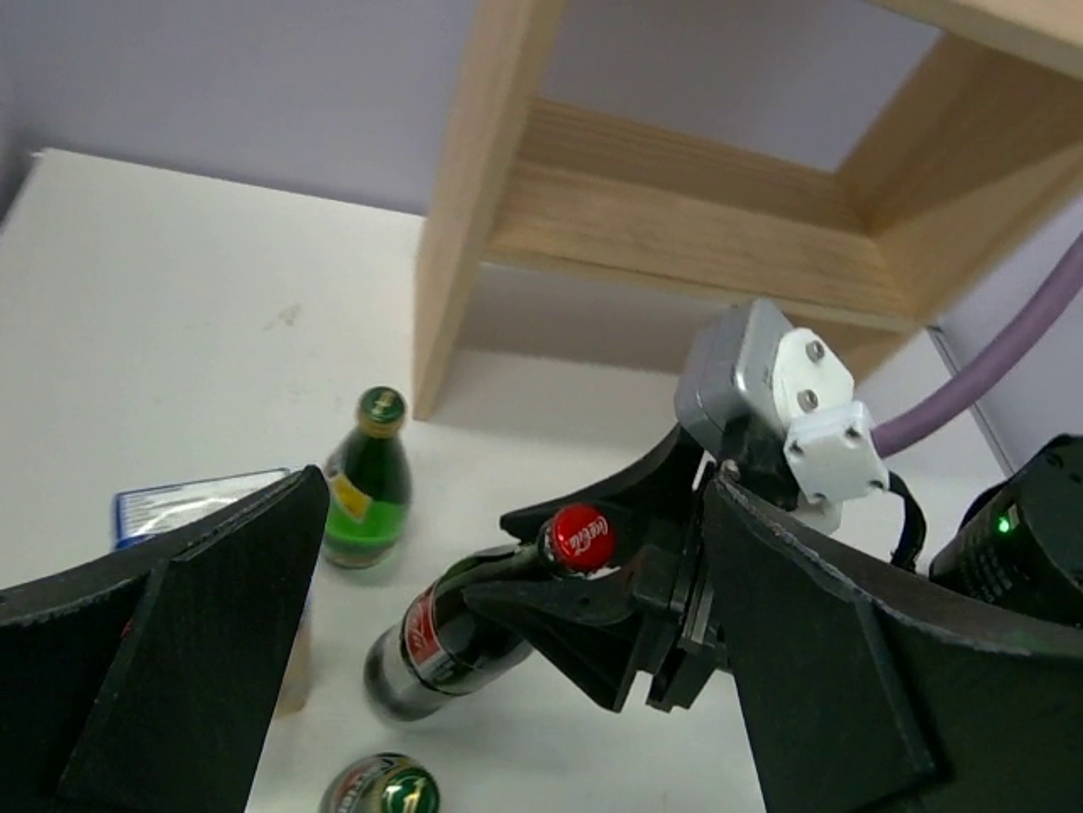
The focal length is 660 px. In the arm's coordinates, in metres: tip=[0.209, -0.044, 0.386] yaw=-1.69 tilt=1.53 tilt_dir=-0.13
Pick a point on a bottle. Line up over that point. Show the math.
Bottle: pixel (444, 630)
Where the gripper would land: (351, 762)
Offset right in the image ≈ 0.022 m
Offset up in the image ≈ 0.035 m
Image right, in the arm's axes = (cos(yaw), sin(yaw)) = (cos(-1.69), sin(-1.69)) = (-0.119, -0.993)
Image up, in the arm's axes = (-sin(yaw), cos(yaw)) = (0.993, -0.119)
Move = offset right × image right + offset up × image up = 0.022 × (-0.119, -0.993) + 0.035 × (0.993, -0.119) = (0.032, -0.026) m
New position = tip + move = (0.209, -0.044) + (0.032, -0.026) = (0.241, -0.070) m
Length of the move = √(0.032² + (-0.026)²) = 0.041 m
Lined up to begin with (within 0.02 m)? 0.041 ≥ 0.02, so no
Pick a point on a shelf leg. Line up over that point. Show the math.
Shelf leg: pixel (474, 221)
Where the gripper would land: (351, 762)
Offset right in the image ≈ 0.003 m
Offset up in the image ≈ 0.275 m
Image right, in the arm's axes = (cos(yaw), sin(yaw)) = (cos(-1.69), sin(-1.69)) = (-0.119, -0.993)
Image up, in the arm's axes = (-sin(yaw), cos(yaw)) = (0.993, -0.119)
Move = offset right × image right + offset up × image up = 0.003 × (-0.119, -0.993) + 0.275 × (0.993, -0.119) = (0.273, -0.036) m
New position = tip + move = (0.209, -0.044) + (0.273, -0.036) = (0.482, -0.080) m
Length of the move = √(0.273² + (-0.036)²) = 0.275 m
Lined up to begin with (within 0.02 m)? 0.275 ≥ 0.02, so no
